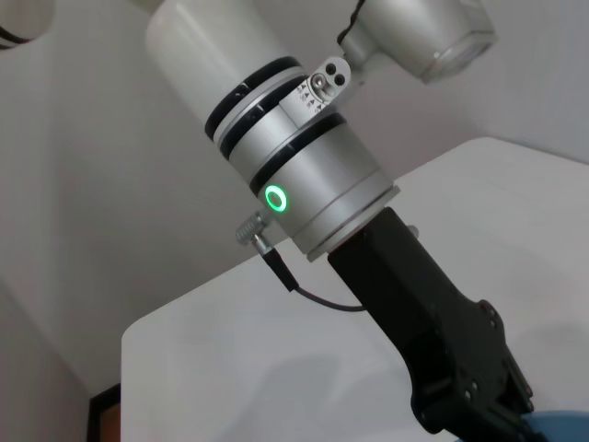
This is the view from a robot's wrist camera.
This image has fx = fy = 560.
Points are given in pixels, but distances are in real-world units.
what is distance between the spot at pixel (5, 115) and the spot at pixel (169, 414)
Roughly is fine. Around 25 inches, point to point.
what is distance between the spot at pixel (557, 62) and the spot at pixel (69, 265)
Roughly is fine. Around 36 inches, point to point.
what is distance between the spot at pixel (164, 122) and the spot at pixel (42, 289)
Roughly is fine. Around 17 inches, point to point.
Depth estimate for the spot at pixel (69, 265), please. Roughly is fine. The spot at pixel (69, 265) sits about 43 inches away.
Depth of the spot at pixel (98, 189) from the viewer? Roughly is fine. Close to 41 inches.
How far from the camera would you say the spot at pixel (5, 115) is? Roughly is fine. I'd say 36 inches.
